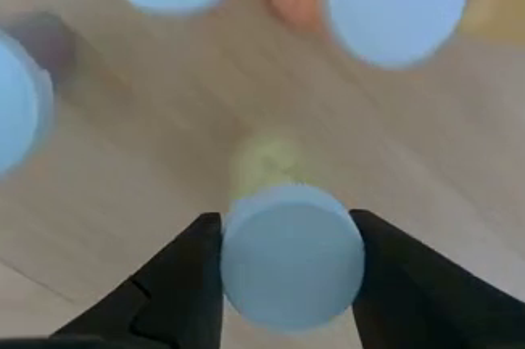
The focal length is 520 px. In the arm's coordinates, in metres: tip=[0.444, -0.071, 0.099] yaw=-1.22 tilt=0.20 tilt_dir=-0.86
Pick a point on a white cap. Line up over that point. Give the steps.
White cap: pixel (289, 253)
Where the gripper would land: (281, 237)
Offset right in the picture ~ -0.004 m
Offset up in the picture ~ 0.007 m (as if seen from straight overhead; perspective puts the point's pixel below the landing spot)
Picture right, in the arm's axes = (cos(yaw), sin(yaw)) = (cos(-1.22), sin(-1.22)) = (0.344, -0.939)
Picture up, in the arm's axes = (-sin(yaw), cos(yaw)) = (0.939, 0.344)
Move = offset right * picture right + offset up * picture up = -0.004 * (0.344, -0.939) + 0.007 * (0.939, 0.344) = (0.005, 0.006) m
Target = tip + move = (0.444, -0.071) + (0.005, 0.006) = (0.449, -0.065) m
Distance to move = sqrt(0.005**2 + 0.006**2) = 0.008 m
Already lined up (within 0.02 m)? 0.008 < 0.02, so yes
